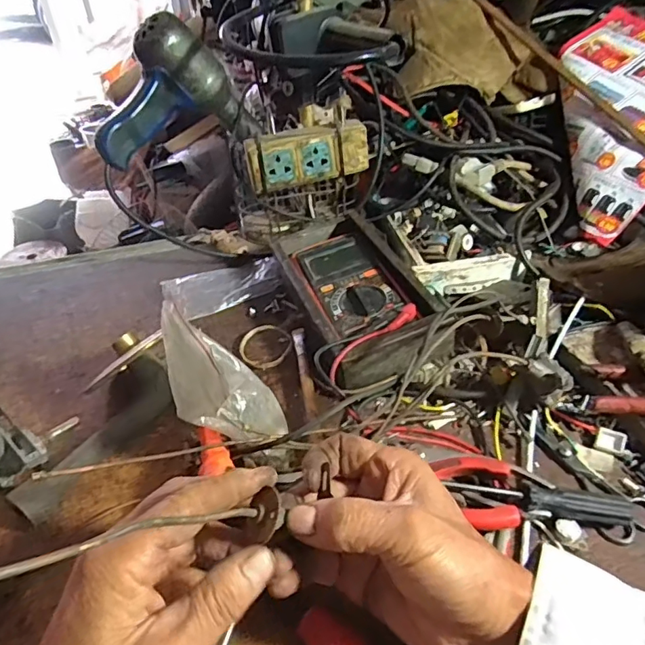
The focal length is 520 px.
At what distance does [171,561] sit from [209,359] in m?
0.123

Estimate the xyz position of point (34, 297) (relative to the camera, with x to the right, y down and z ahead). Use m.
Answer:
(-0.315, -0.027, 0.570)

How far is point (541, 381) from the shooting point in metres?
0.413

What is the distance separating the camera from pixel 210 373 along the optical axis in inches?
13.28

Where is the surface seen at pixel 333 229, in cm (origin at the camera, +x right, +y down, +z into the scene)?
(1.3, -10.6, 59.2)

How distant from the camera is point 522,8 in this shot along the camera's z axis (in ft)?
2.416

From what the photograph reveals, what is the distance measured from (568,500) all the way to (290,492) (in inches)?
7.79

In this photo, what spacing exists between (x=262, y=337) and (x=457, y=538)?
0.993ft

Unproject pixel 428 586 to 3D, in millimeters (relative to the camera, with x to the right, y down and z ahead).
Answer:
(50, 124, 245)

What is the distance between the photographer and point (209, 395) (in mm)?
331

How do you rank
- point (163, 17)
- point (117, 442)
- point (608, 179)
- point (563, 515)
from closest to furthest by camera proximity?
1. point (563, 515)
2. point (117, 442)
3. point (163, 17)
4. point (608, 179)

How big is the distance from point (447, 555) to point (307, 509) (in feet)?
0.234

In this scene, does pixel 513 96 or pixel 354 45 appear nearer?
pixel 354 45

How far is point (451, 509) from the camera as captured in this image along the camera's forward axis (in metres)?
0.274

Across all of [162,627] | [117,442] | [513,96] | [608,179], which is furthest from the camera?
[513,96]

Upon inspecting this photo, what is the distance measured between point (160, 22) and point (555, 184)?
1.503ft

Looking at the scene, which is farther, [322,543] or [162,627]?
[322,543]

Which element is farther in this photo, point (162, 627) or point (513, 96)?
point (513, 96)

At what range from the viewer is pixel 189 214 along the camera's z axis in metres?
1.755

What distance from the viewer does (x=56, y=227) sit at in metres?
1.902

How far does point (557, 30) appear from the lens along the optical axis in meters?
0.801

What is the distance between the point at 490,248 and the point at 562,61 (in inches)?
10.25

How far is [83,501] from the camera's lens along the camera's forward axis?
383 mm
